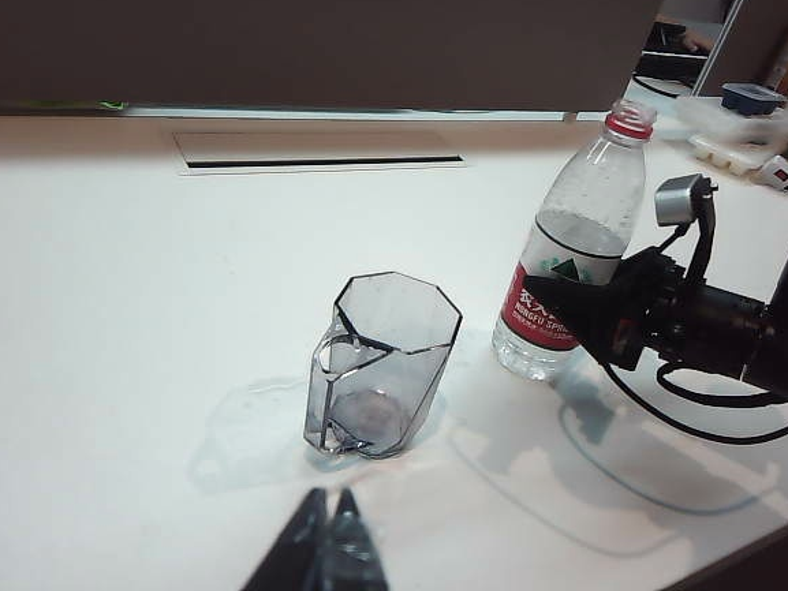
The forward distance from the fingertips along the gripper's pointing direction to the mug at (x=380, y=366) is 22 cm.
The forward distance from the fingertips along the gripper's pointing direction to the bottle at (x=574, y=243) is 32 cm.
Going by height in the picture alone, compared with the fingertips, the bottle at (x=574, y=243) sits higher.
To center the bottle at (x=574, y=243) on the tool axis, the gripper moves 13 cm to the right and 12 cm down.
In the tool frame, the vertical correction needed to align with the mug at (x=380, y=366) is 14 cm down.
